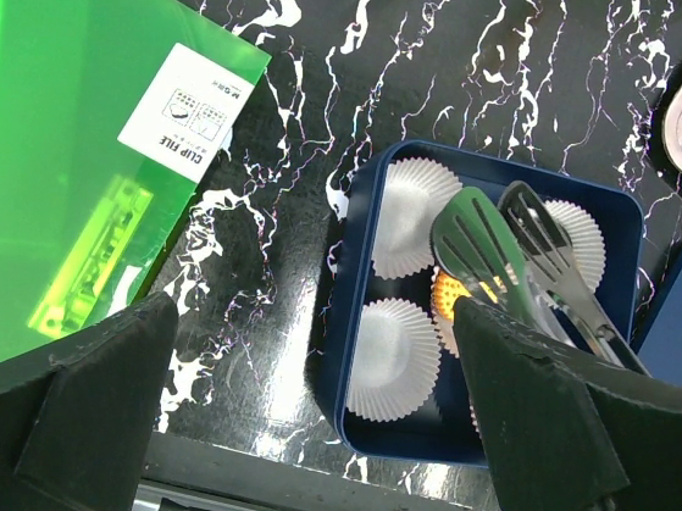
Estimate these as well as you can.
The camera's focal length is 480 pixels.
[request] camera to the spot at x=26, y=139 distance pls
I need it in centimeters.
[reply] Its depth is about 25.9 centimeters.
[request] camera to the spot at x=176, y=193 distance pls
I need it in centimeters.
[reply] Its depth is about 27.4 centimeters.
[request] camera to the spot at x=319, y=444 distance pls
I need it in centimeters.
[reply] Its depth is about 31.8 centimeters.
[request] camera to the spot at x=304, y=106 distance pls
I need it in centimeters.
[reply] Its depth is about 31.6 centimeters.
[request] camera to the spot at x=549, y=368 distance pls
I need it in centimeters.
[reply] Its depth is about 9.1 centimeters.
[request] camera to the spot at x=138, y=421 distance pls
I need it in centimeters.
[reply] Its depth is about 11.7 centimeters.
